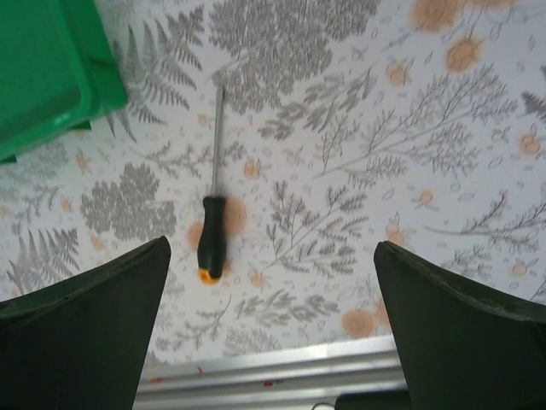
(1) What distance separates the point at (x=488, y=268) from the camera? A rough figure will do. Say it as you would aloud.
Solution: Ten inches.
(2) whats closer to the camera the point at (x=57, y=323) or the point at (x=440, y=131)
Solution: The point at (x=57, y=323).
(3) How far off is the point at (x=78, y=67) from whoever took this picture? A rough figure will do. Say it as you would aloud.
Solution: Eleven inches.
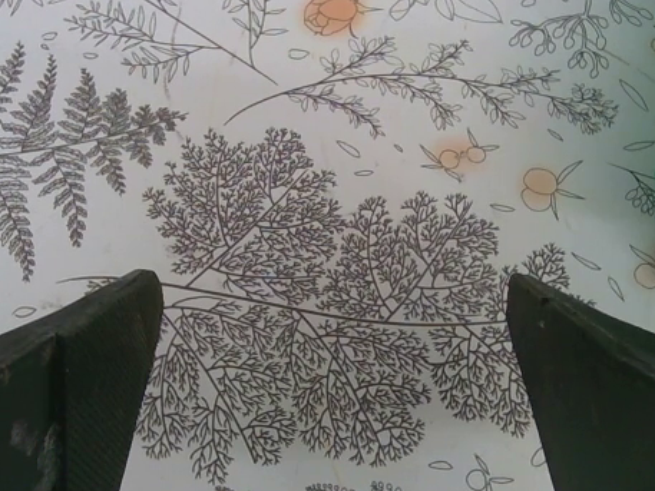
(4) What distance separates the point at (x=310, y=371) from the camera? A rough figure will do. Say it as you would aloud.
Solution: Seven inches.
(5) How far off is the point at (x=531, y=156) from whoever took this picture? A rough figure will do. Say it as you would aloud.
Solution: Seven inches.
